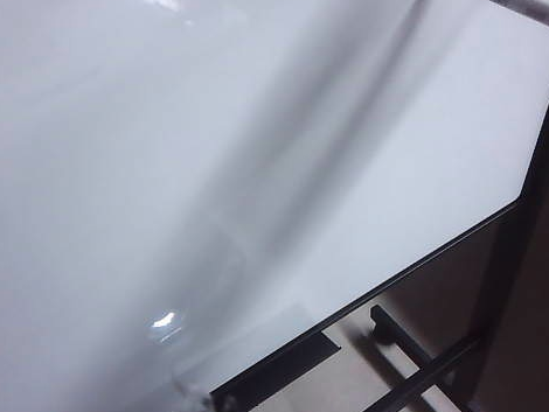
Question: distance camera point column 508, row 385
[millimeters]
Answer: 1190

Question: Need the farther of point column 75, row 357 and point column 160, row 105 from the camera.
Answer: point column 75, row 357

Question: Judging by depth only, is point column 457, row 2 nearer to the viewer than point column 528, row 184? (yes/no)
Answer: yes

Question: Distance, point column 528, row 184 to point column 457, row 2? [millimeters]
Answer: 341

Question: i need the depth for point column 254, row 270
[millimeters]
Answer: 453

